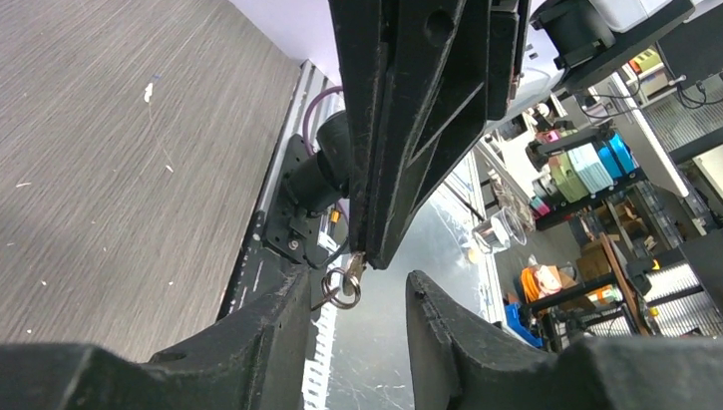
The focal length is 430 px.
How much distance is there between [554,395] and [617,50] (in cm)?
47.9

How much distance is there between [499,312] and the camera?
0.856 meters

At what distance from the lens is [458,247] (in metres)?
0.859

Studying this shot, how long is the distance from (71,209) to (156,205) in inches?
2.74

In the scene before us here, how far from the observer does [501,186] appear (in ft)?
4.673

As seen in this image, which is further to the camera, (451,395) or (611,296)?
(611,296)

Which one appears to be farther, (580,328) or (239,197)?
(580,328)

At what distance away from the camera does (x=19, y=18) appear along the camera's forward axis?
373 millimetres

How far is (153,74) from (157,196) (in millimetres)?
152

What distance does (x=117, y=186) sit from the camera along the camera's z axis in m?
0.366

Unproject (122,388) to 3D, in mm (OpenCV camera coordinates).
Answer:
(-21, 16, 38)

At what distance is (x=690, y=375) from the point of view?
3.2 cm

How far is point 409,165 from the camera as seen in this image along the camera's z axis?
0.493 feet

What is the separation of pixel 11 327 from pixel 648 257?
342.5cm

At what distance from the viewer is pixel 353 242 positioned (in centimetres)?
15.0

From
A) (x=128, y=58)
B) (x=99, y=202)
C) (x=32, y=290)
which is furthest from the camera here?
(x=128, y=58)

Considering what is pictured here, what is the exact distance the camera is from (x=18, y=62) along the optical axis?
0.353 m

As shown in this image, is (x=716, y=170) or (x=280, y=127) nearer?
(x=280, y=127)

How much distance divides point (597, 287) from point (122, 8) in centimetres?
332.1

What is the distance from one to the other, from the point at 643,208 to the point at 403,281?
15.874ft

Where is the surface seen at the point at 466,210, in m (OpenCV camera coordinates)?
(0.243, 0.014, 0.997)

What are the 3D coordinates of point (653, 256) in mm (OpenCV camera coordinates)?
(2080, 369, 3019)

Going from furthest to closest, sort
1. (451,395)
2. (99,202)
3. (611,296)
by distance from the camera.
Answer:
(611,296)
(99,202)
(451,395)
